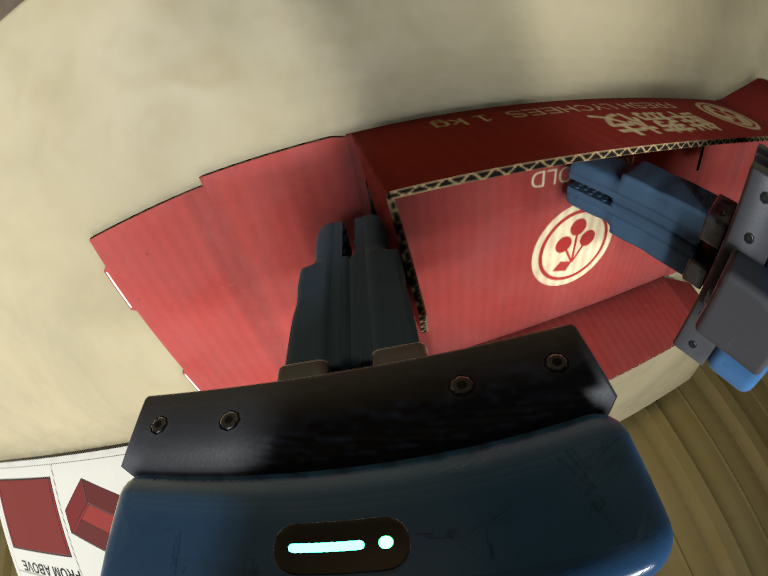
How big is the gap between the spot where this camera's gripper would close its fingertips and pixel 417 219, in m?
0.041

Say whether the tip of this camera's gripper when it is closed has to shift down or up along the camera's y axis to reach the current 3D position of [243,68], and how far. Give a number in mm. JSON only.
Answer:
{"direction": "up", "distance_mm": 67}

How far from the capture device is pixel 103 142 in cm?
11.6

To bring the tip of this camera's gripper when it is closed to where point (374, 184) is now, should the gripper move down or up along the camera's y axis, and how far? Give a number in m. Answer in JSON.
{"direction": "up", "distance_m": 0.017}

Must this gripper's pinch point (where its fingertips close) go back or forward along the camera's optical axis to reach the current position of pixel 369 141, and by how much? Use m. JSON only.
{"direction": "back", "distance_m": 0.022}

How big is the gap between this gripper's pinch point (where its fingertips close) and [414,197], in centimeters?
4.0

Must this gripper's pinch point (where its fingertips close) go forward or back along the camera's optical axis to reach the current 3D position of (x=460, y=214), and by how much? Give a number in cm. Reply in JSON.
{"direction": "forward", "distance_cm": 2.9}

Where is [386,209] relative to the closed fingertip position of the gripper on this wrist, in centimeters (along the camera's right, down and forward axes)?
(1.2, -0.7, -4.4)

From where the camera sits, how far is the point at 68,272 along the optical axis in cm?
14.6

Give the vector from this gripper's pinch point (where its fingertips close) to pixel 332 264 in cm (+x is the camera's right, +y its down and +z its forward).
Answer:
(-0.5, 0.9, -3.3)

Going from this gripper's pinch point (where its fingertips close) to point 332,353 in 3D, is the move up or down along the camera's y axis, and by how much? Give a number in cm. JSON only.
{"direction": "down", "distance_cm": 3.2}

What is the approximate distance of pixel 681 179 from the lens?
0.434 ft

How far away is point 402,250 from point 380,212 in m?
0.031

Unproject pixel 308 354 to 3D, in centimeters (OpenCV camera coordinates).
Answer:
(-1.8, 1.6, 8.7)

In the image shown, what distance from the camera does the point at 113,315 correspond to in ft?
0.561

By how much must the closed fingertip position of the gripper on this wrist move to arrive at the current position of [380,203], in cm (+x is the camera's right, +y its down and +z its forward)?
(1.0, -1.2, -3.1)

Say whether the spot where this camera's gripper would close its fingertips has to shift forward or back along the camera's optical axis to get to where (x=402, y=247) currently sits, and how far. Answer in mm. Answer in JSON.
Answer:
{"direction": "back", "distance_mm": 40}

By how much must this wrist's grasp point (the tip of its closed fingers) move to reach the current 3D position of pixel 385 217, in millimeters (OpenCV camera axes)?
(12, -7, -30)

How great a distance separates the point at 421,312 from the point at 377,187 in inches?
1.92

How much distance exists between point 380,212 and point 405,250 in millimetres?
31
